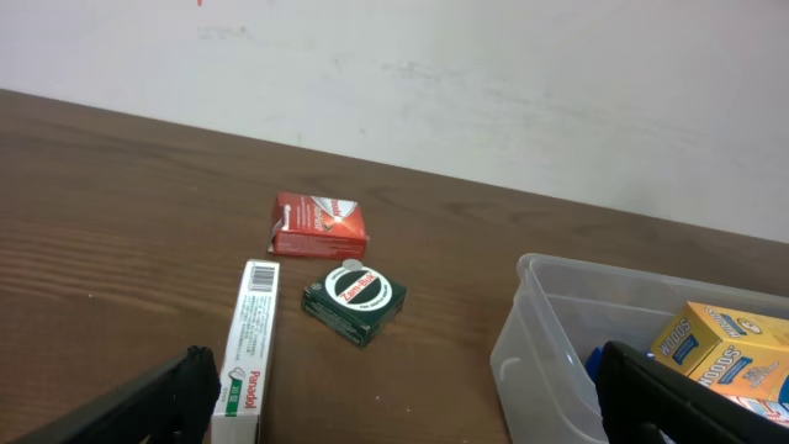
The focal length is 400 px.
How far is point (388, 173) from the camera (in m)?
0.595
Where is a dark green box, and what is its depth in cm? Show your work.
Position in the image: (354, 300)
Opposite edges: (323, 277), (389, 321)
Size in pixels = sqrt((389 - 323)**2 + (321 - 277)**2) = 79 px
Actual size ~ 6.5 cm
Depth = focal length * actual size / size in pixels = 400 * 6.5 / 79 = 32.9 cm
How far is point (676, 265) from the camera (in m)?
0.568
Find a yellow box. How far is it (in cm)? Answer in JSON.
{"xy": [721, 344], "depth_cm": 28.7}
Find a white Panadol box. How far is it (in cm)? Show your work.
Position in the image: (248, 352)
Opposite edges: (226, 350), (269, 356)
Size in pixels = sqrt((269 - 226)**2 + (356 - 350)**2) = 43 px
Actual size ~ 2.4 cm
Depth = focal length * actual size / size in pixels = 400 * 2.4 / 43 = 22.3 cm
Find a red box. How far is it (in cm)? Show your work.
Position in the image: (318, 223)
Opposite edges: (274, 222), (365, 231)
Size in pixels = sqrt((365 - 274)**2 + (231 - 222)**2) = 91 px
Actual size ~ 8.7 cm
Depth = focal length * actual size / size in pixels = 400 * 8.7 / 91 = 38.2 cm
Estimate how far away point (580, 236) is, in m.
0.573
